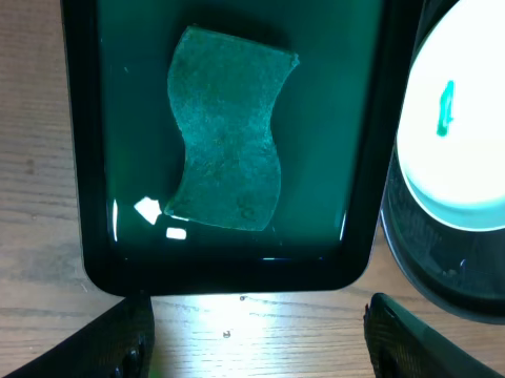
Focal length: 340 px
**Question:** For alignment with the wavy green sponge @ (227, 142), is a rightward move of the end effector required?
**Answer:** No

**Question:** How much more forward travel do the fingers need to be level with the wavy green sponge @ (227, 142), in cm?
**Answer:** 12.5 cm

